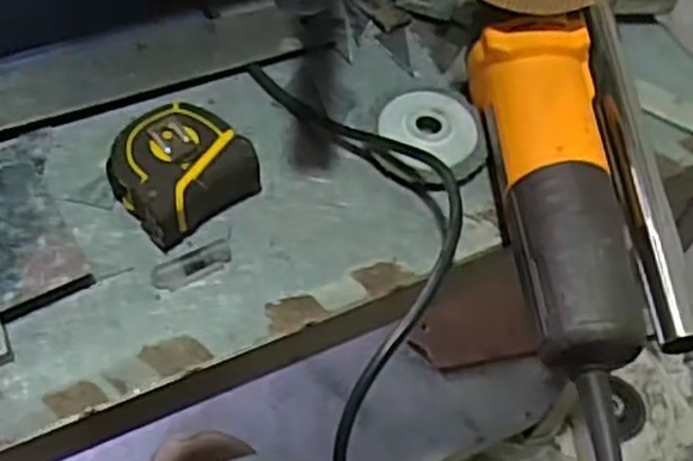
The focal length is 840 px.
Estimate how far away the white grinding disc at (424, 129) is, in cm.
51.5
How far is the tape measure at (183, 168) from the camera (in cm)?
47.7
